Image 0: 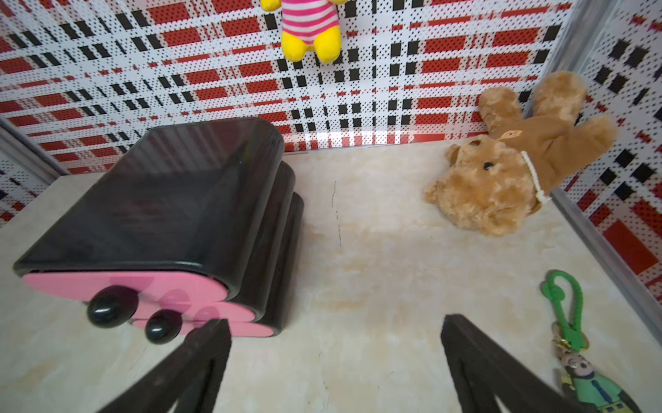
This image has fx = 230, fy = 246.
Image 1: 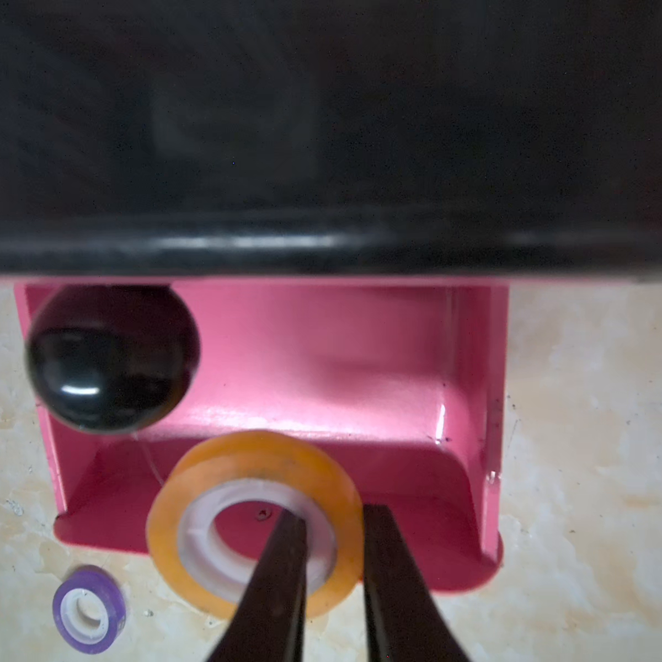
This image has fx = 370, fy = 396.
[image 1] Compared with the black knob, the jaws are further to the right in the image.
